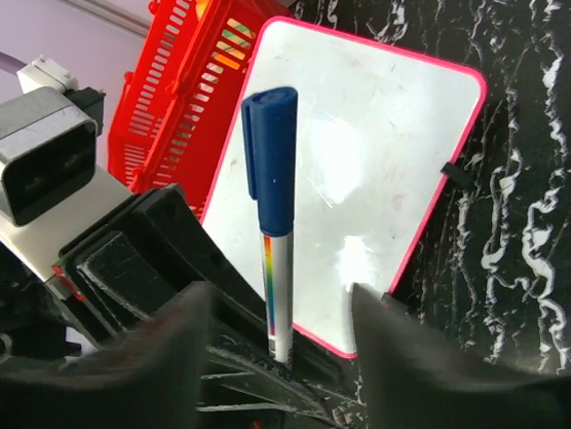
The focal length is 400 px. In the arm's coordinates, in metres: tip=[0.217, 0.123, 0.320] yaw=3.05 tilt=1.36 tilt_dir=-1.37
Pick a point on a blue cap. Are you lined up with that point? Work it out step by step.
Blue cap: at (268, 111)
Spot straight below the gripper: (282, 292)
Gap right in the picture: about 0.055 m (measured in the arm's xy plane; from this camera angle, the point appears left of the landing spot)
Gap up in the picture: about 0.027 m
Picture right, in the arm's axes = (cos(yaw), sin(yaw)) = (cos(3.05), sin(3.05)) = (-0.996, 0.091)
Picture up, in the arm's axes = (-sin(yaw), cos(yaw)) = (-0.091, -0.996)
Move = gap right * picture right + gap up * picture up = 0.055 * (-0.996, 0.091) + 0.027 * (-0.091, -0.996) = (-0.057, -0.022) m
Target = tip + move = (0.217, 0.123) + (-0.057, -0.022) = (0.160, 0.101) m
Length of the move = sqrt((-0.057)^2 + (-0.022)^2) = 0.061 m
Lined up (within 0.02 m)? 0.061 >= 0.02, so no
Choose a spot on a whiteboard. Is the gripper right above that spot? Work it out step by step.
Whiteboard: at (387, 112)
Spot straight below the gripper: (282, 292)
Gap right in the picture: about -0.114 m (measured in the arm's xy plane; from this camera angle, the point appears right of the landing spot)
Gap up in the picture: about 0.246 m
Picture right, in the arm's axes = (cos(yaw), sin(yaw)) = (cos(3.05), sin(3.05)) = (-0.996, 0.091)
Picture up, in the arm's axes = (-sin(yaw), cos(yaw)) = (-0.091, -0.996)
Move = gap right * picture right + gap up * picture up = -0.114 * (-0.996, 0.091) + 0.246 * (-0.091, -0.996) = (0.091, -0.255) m
Target = tip + move = (0.217, 0.123) + (0.091, -0.255) = (0.308, -0.132) m
Length of the move = sqrt(0.091^2 + (-0.255)^2) = 0.271 m
Lined up (within 0.02 m)? 0.271 >= 0.02, so no
